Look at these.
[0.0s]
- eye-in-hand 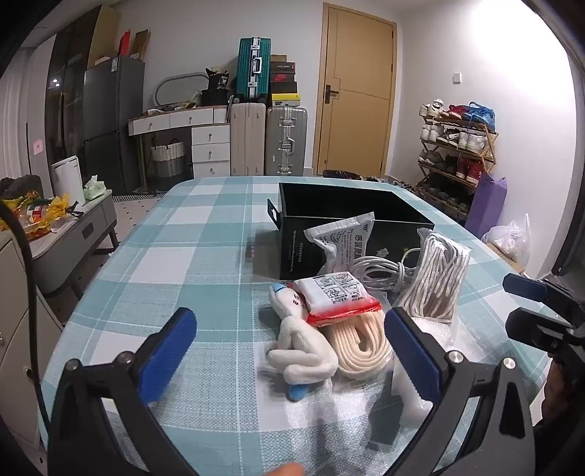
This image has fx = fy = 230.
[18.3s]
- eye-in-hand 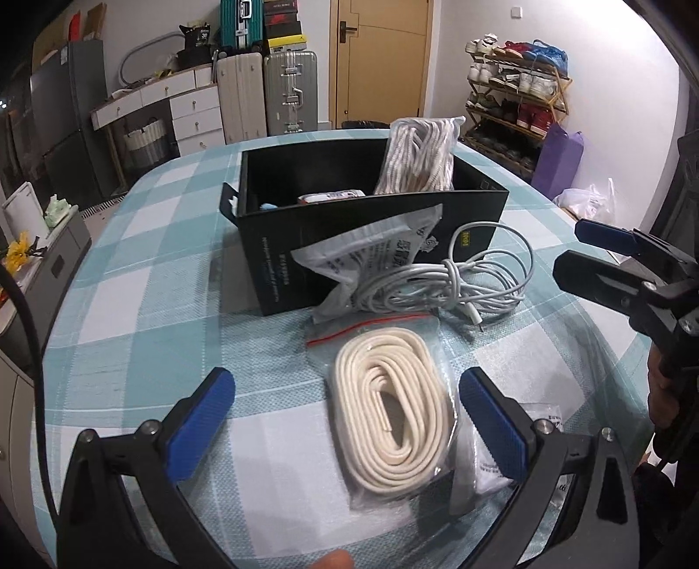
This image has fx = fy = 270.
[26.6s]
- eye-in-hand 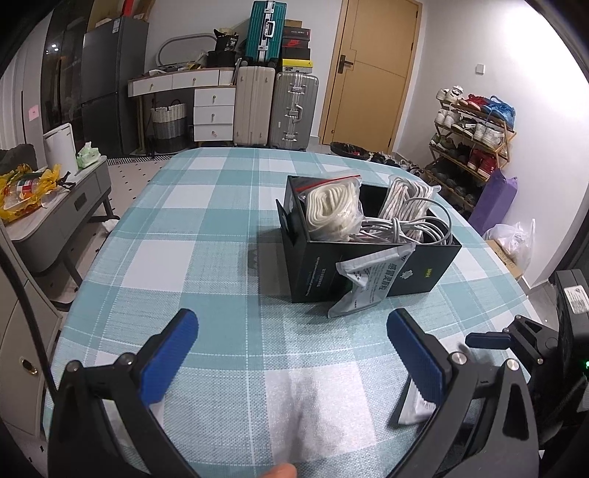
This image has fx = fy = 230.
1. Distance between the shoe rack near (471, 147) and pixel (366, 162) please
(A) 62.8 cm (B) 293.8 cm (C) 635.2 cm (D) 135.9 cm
(D) 135.9 cm
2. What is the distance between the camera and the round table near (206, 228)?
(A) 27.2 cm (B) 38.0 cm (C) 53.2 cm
(A) 27.2 cm
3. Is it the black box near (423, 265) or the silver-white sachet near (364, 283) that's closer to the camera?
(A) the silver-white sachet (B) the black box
(A) the silver-white sachet
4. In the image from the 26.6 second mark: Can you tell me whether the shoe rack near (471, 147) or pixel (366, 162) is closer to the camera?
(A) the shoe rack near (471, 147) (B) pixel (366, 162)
(B) pixel (366, 162)
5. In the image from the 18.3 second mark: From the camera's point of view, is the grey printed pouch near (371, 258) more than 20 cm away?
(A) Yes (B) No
(B) No
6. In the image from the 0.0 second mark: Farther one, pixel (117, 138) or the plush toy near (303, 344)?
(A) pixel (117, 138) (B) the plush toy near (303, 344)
(A) pixel (117, 138)
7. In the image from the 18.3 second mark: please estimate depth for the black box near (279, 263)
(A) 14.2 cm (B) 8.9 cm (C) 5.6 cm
(A) 14.2 cm
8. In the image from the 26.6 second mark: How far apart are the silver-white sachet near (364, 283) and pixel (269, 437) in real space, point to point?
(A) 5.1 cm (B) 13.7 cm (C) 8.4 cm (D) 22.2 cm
(B) 13.7 cm
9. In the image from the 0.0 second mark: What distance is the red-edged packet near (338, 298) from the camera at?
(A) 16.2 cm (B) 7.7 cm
(A) 16.2 cm
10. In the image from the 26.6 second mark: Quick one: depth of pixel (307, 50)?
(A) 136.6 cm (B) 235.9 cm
(A) 136.6 cm
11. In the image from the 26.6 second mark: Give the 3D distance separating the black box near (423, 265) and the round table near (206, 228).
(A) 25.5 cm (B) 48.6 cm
(A) 25.5 cm
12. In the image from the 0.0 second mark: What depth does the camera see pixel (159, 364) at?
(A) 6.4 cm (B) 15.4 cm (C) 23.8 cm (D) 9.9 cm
(A) 6.4 cm
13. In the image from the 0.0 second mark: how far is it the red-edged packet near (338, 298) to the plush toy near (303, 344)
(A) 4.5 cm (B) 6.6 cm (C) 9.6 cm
(A) 4.5 cm
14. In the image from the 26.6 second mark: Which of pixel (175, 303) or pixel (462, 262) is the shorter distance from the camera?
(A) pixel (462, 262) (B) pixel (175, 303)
(B) pixel (175, 303)
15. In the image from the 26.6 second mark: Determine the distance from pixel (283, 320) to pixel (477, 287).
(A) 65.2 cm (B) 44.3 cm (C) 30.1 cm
(C) 30.1 cm
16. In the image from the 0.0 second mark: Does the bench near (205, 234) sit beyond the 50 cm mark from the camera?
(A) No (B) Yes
(A) No
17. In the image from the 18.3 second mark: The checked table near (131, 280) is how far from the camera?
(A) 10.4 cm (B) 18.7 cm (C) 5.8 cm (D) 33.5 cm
(B) 18.7 cm
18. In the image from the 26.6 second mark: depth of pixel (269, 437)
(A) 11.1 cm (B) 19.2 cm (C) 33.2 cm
(A) 11.1 cm
